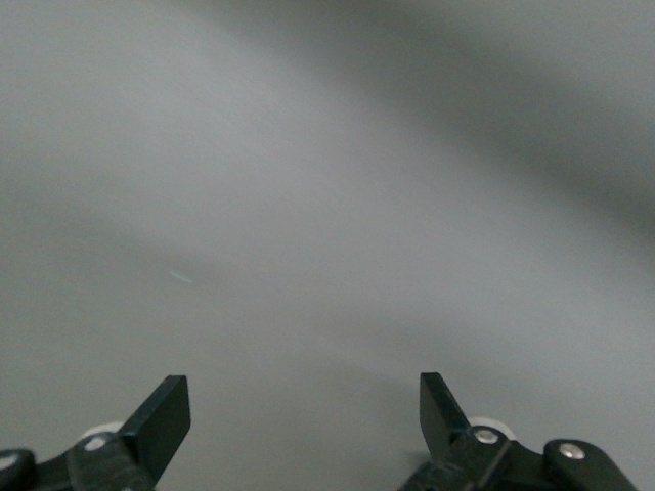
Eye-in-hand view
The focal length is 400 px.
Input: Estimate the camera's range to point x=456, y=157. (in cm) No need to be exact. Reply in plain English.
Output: I'd say 39 cm.
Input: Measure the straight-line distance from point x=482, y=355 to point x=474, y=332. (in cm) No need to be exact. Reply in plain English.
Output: approx 3 cm
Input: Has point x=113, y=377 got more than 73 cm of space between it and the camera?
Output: no
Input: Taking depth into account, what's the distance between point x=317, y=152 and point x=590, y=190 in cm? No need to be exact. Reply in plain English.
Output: Around 28 cm, point to point.
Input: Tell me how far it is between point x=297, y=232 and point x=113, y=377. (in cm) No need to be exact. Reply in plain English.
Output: Estimated: 25 cm.
